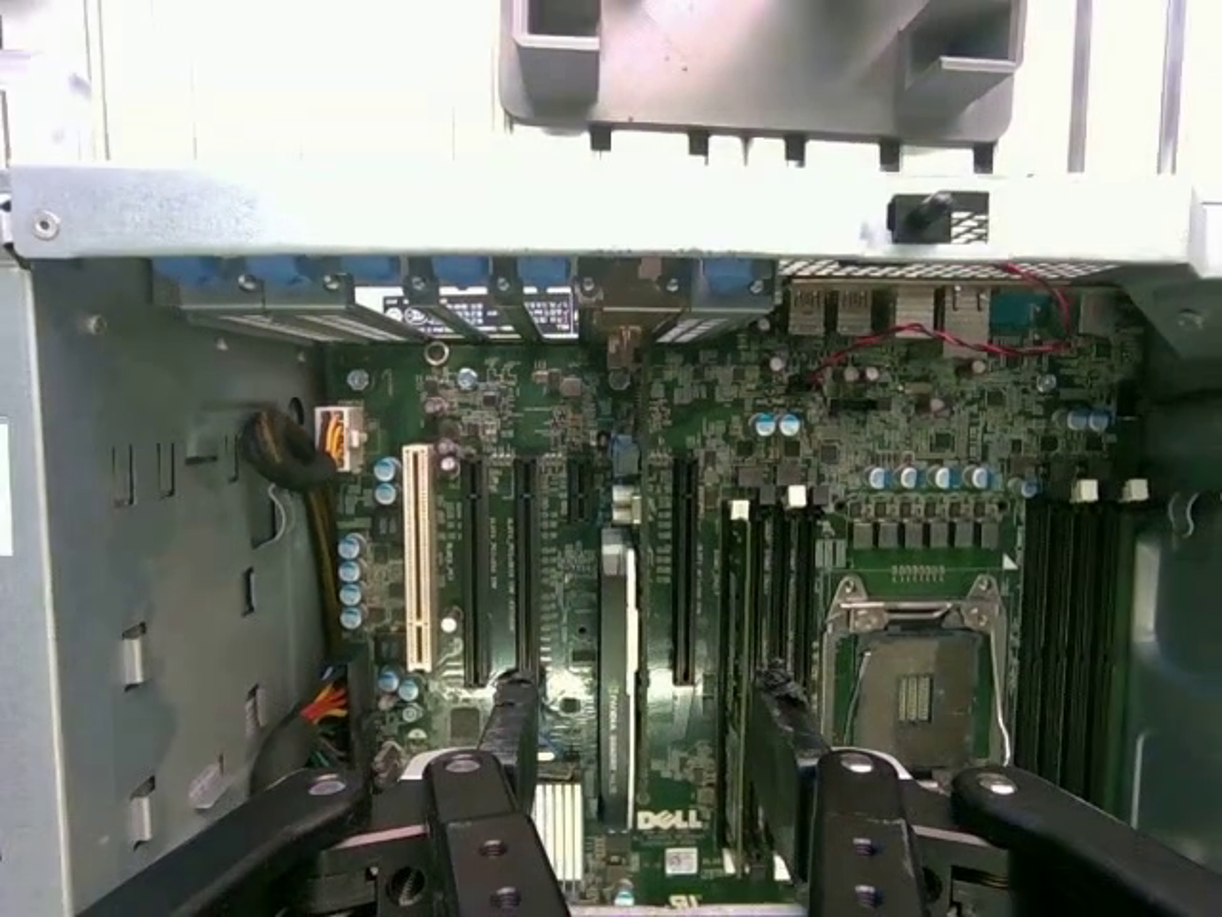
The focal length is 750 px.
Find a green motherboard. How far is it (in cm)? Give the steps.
Pixel: (715, 514)
Endpoints: (346, 632), (1022, 586)
Apparent span = sqrt((1022 - 346)^2 + (632 - 586)^2) = 678 px
Actual span ≈ 27.3 cm
Depth = focal length * actual span / apparent span = 750 * 27.3 / 678 = 30.2 cm
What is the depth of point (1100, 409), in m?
0.298
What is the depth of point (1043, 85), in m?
0.307
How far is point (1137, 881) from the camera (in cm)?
7.7
